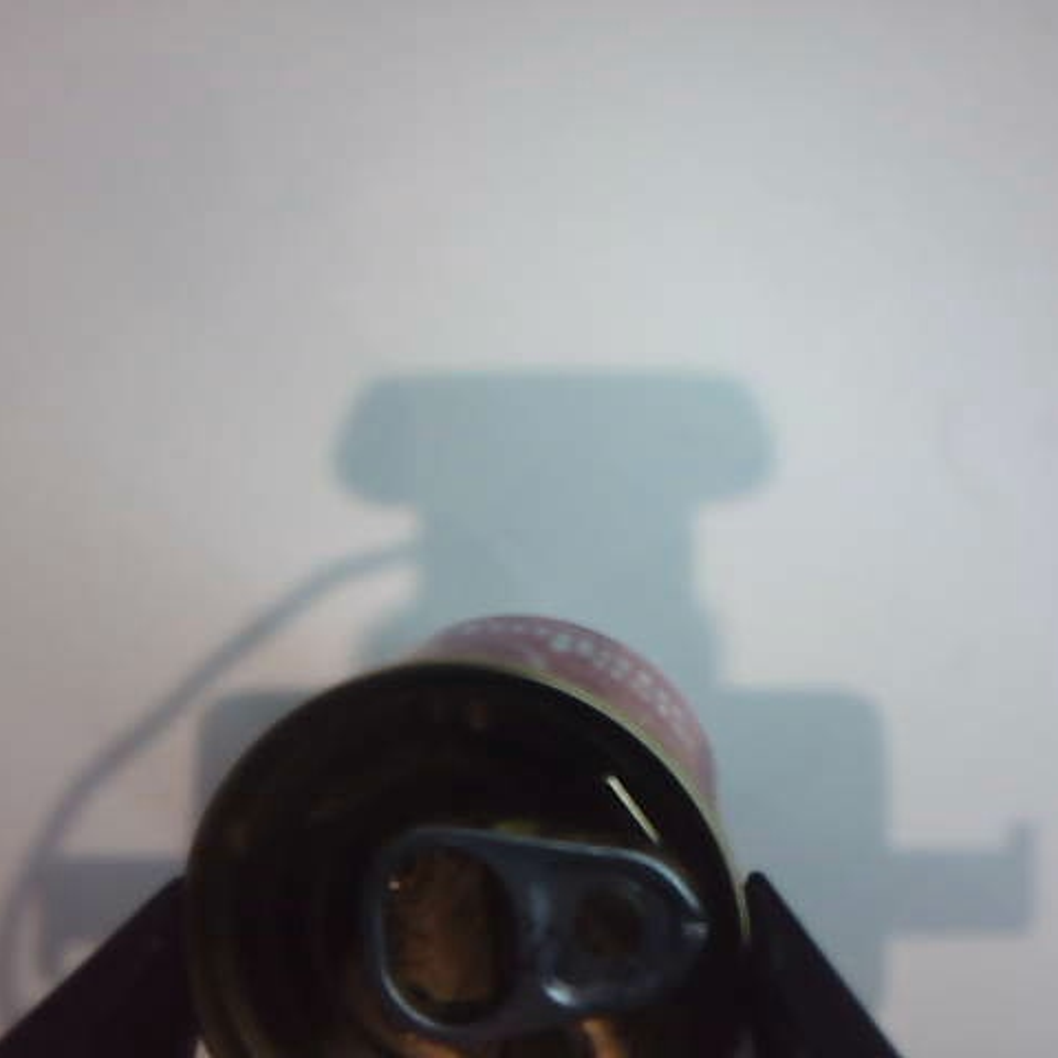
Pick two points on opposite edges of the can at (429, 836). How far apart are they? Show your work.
Physical span ≈ 5.0 cm
Endpoints: (197, 836), (719, 836)
Apparent span = 719 - 197 = 522 px
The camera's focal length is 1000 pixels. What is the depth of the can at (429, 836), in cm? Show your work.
Depth = focal length * physical span / apparent span = 1000 * 5.0 / 522 = 9.6 cm
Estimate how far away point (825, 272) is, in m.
0.208
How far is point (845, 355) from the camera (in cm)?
20.6
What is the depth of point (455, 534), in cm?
20.0
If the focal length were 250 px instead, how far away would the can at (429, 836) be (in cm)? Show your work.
Depth = focal length * physical span / apparent span = 250 * 5.0 / 522 = 2.4 cm
